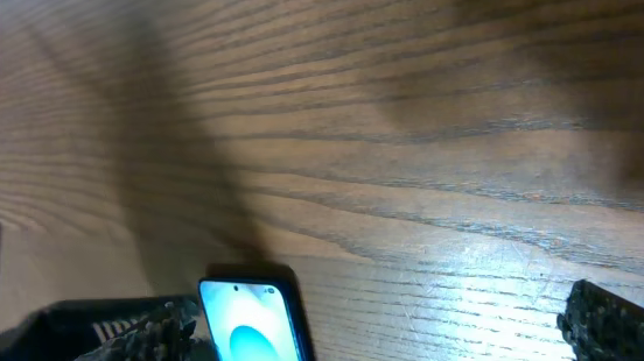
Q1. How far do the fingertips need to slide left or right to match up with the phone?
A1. Left: 5.8 cm.

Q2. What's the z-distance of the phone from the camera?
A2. Approximately 20.2 cm.

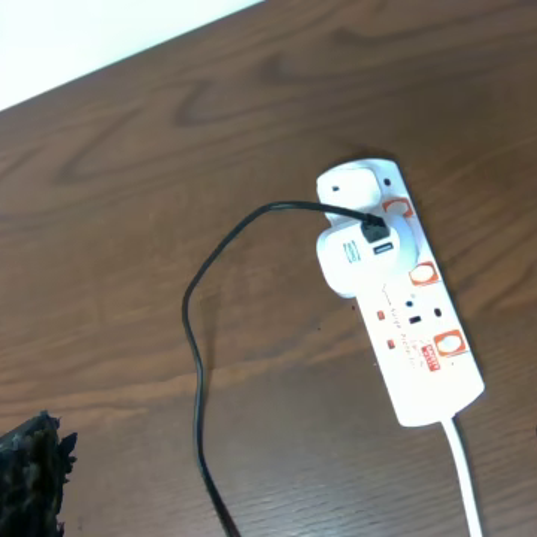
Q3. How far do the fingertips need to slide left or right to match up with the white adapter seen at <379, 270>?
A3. Right: 6.2 cm.

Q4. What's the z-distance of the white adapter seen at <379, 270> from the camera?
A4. Approximately 33.6 cm.

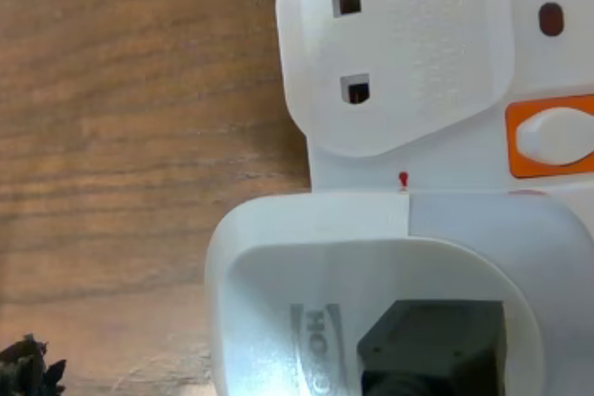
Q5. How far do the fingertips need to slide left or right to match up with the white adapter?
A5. Right: 3.0 cm.

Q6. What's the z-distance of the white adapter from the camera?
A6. Approximately 10.7 cm.

